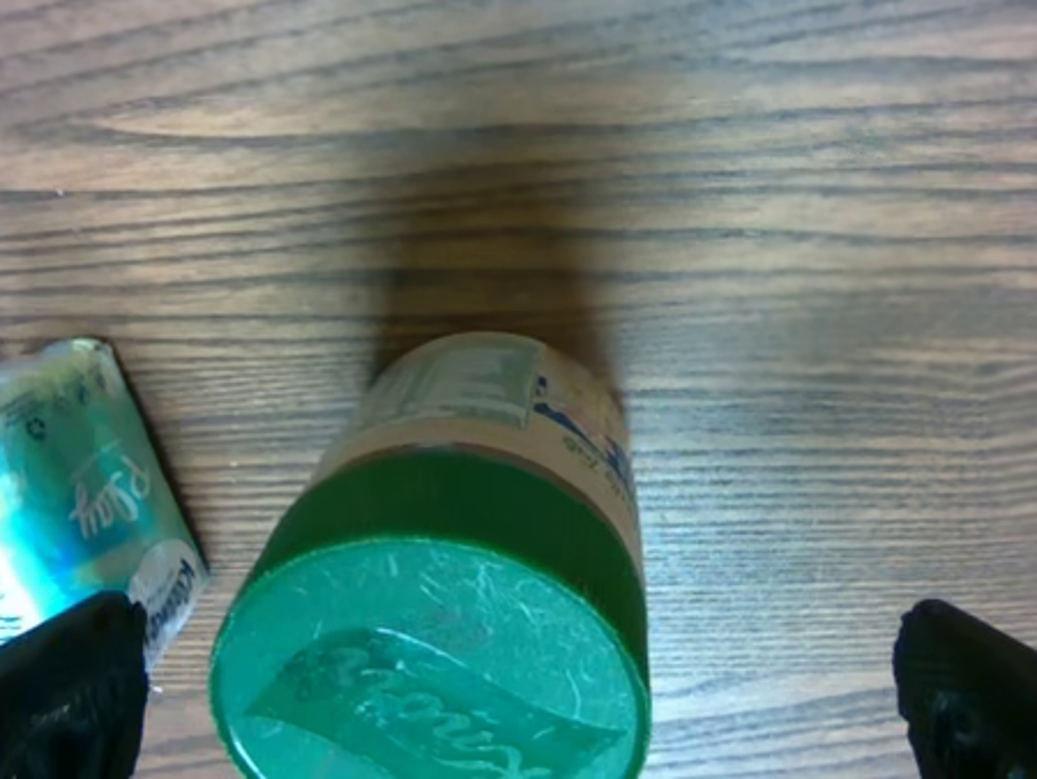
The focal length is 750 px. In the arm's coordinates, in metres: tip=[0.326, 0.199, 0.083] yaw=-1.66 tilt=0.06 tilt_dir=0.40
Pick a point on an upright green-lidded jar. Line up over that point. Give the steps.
Upright green-lidded jar: pixel (443, 639)
Going straight down, the gripper lands at: (539, 618)
Error right in the picture ≈ -0.013 m
Error up in the picture ≈ -0.004 m
Picture right, in the arm's axes = (cos(yaw), sin(yaw)) = (cos(-1.66), sin(-1.66)) = (-0.089, -0.996)
Picture up, in the arm's axes = (-sin(yaw), cos(yaw)) = (0.996, -0.089)
Move = error right * picture right + error up * picture up = -0.013 * (-0.089, -0.996) + (-0.004) * (0.996, -0.089) = (-0.003, 0.013) m
Goal = tip + move = (0.326, 0.199) + (-0.003, 0.013) = (0.323, 0.212) m
Length of the move = sqrt((-0.003)^2 + 0.013^2) = 0.013 m
Lined up already (within 0.02 m)? 0.013 < 0.02, so yes
